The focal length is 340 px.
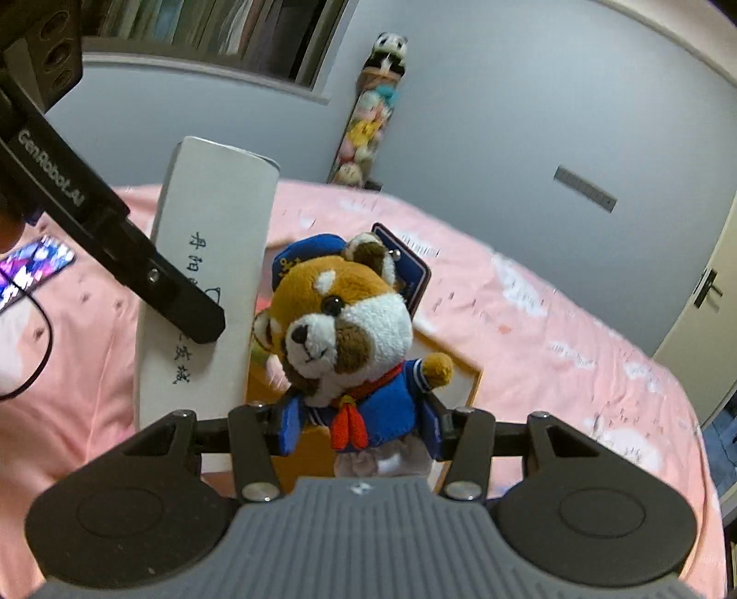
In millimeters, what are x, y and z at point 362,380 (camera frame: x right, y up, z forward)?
(0, -23, 113)

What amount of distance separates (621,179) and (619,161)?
0.394 feet

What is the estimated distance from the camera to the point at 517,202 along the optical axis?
6.392 feet

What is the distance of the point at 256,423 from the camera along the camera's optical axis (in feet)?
0.29

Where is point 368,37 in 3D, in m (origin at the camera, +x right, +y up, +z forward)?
(0.046, 1.949, 1.882)

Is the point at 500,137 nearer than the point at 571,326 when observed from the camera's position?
No

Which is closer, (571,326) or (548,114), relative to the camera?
(571,326)

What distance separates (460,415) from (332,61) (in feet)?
7.91

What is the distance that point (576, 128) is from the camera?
1.61m

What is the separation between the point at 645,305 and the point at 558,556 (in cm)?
233.9

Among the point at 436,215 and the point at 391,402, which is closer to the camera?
the point at 391,402

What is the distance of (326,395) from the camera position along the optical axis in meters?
0.12

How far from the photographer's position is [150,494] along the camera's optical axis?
0.160ft

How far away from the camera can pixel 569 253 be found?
1.84 meters

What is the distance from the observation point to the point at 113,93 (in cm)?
93.5

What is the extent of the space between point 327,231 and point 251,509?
0.84 metres

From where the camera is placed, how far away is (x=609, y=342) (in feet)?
3.42
